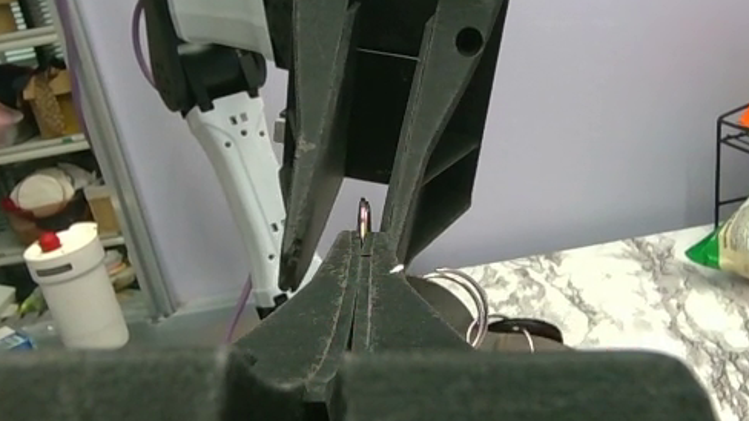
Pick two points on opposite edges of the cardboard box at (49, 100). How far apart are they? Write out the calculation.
Real span ≈ 23.3 cm
Endpoints: (43, 72), (57, 137)
Apparent span = √((57 - 43)² + (137 - 72)²) = 66 px
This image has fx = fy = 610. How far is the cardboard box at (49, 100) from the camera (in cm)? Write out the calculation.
Distance from the camera = focal length · real span / apparent span = 610 · 23.3 / 66 = 215.3 cm
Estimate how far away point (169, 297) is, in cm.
87.2
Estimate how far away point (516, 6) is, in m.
0.78
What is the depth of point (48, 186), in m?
2.24
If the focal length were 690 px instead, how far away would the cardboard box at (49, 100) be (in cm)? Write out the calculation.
Distance from the camera = focal length · real span / apparent span = 690 · 23.3 / 66 = 243.6 cm
